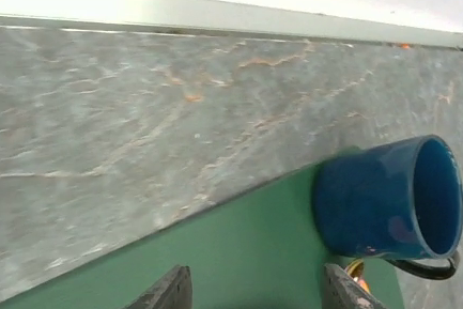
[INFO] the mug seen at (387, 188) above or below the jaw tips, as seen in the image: above
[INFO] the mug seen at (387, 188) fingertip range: 189 mm
